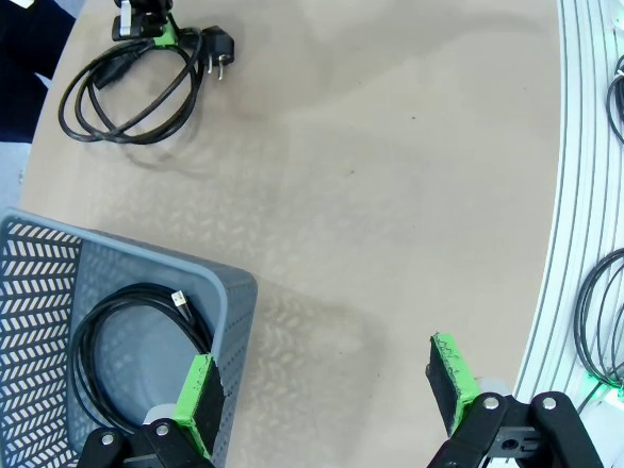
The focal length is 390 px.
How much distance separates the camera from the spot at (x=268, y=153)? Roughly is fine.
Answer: 357 millimeters
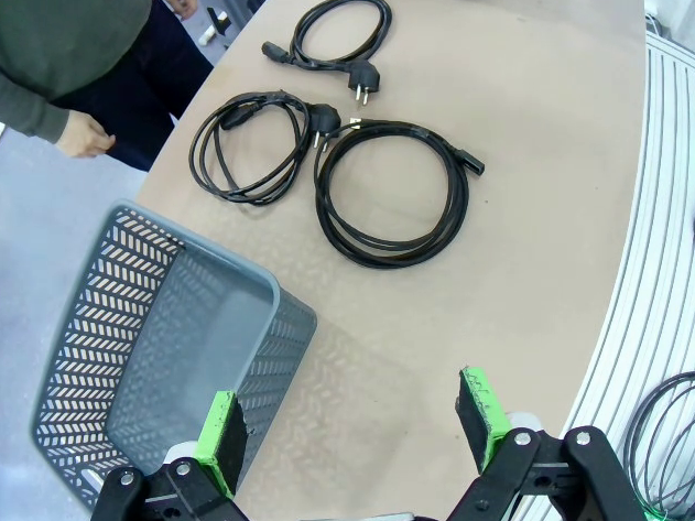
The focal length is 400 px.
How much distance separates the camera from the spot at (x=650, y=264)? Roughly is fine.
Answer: 351 millimeters
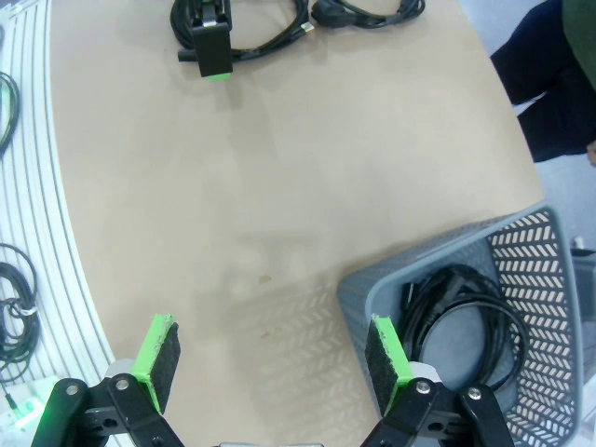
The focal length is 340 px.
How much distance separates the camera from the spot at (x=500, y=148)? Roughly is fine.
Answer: 391 millimeters
